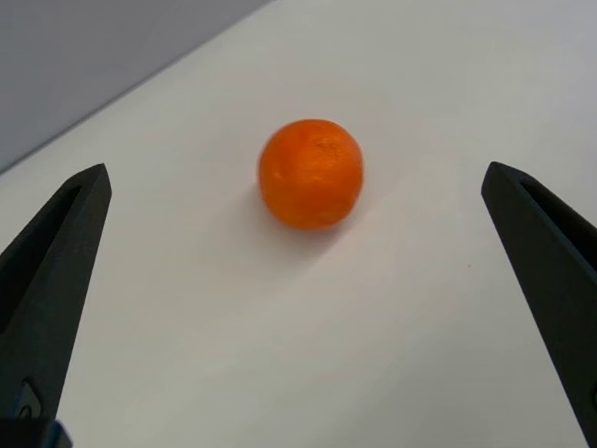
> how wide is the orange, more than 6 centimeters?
Yes
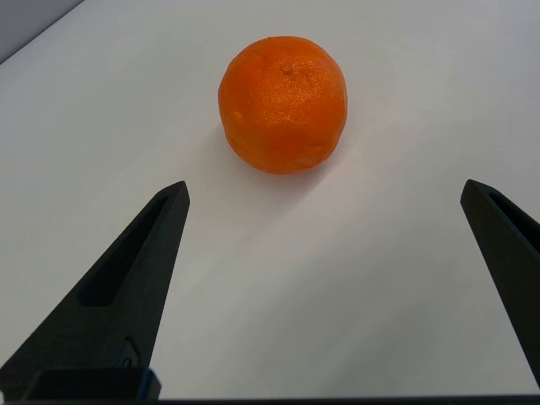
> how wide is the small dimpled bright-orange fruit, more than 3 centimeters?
Yes
